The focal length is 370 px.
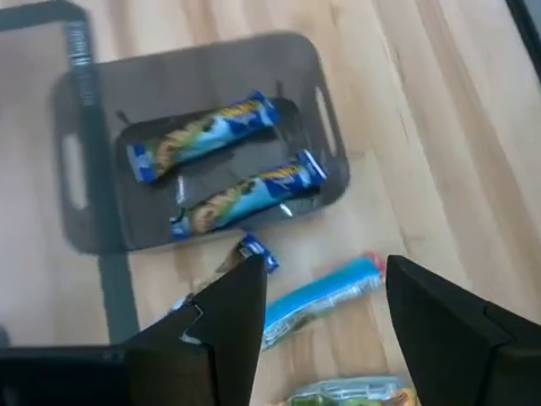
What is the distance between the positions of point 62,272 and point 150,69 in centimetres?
20.0

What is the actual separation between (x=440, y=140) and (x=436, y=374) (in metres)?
0.31

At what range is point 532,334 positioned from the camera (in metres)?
0.06

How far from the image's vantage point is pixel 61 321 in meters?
0.31

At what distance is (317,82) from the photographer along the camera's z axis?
283mm

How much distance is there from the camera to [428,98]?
0.35 metres

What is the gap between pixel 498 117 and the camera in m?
0.34

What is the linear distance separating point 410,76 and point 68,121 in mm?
330

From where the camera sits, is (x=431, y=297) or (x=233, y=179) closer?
(x=431, y=297)

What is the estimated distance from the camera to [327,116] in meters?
0.27

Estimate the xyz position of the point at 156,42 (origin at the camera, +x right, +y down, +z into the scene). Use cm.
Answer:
(-11.2, -15.8, 36.6)

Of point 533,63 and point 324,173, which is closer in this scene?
point 324,173

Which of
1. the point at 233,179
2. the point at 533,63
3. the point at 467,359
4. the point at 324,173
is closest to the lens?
the point at 467,359

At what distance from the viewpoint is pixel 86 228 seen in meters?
0.33

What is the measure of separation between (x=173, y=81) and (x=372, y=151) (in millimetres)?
198

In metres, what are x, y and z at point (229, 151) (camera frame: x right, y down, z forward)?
(-0.037, -0.046, 0.334)

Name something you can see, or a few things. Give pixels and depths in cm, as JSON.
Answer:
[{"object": "blue bar", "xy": [316, 294], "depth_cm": 28.3}]

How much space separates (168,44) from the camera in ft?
1.20
